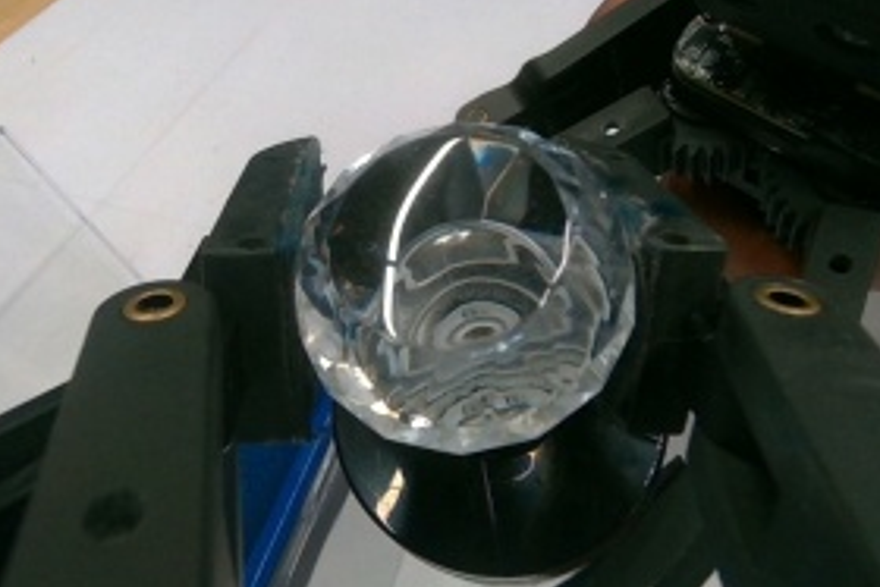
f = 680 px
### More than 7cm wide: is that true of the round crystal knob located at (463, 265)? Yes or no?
No.

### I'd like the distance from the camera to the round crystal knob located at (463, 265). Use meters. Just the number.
0.085

